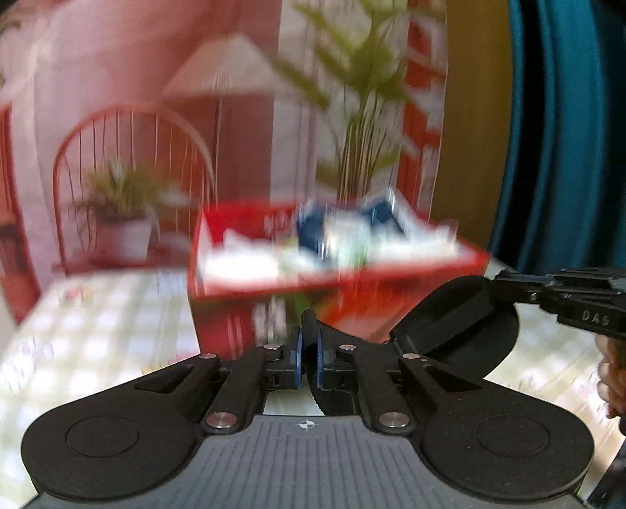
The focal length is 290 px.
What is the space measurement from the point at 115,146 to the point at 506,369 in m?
0.729

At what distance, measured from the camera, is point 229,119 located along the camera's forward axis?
0.474m

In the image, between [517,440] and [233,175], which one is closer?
[517,440]

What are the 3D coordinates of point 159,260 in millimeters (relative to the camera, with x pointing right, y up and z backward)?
(-316, 12, -564)

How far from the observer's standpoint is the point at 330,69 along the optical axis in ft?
1.514

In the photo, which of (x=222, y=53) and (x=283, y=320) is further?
(x=222, y=53)

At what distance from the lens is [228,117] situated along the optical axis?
18.57 inches

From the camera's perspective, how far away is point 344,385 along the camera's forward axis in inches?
3.60

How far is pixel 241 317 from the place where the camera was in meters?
0.210

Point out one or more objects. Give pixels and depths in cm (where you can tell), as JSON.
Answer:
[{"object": "pale green checked cloth", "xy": [97, 333], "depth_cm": 30.3}, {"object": "red box", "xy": [336, 270], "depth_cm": 23.1}, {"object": "teal curtain", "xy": [567, 137]}]

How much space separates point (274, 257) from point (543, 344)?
0.397 metres

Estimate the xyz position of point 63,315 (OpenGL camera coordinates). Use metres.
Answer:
(-0.364, -0.073, -0.318)

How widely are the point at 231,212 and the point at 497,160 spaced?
69.2cm

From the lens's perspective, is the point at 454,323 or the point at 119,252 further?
the point at 119,252

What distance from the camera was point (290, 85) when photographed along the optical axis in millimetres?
465

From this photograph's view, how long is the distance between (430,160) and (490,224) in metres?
0.303

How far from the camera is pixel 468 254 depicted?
0.279 metres

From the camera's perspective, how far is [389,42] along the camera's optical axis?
0.446 metres
